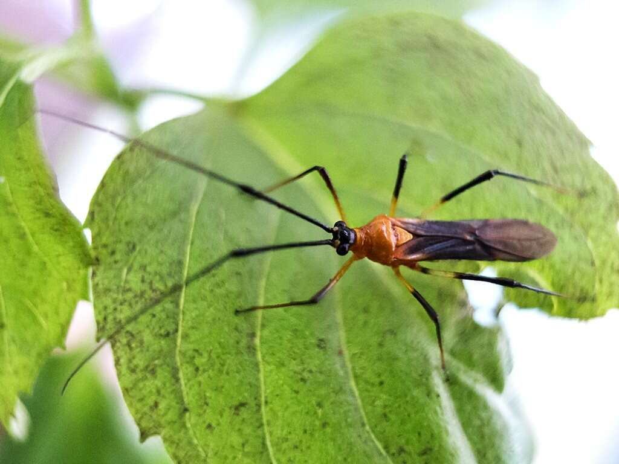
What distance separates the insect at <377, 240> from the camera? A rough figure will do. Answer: Around 35 mm
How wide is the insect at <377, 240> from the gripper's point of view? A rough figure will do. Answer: Around 8 mm
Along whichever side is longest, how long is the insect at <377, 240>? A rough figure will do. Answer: Around 21 mm
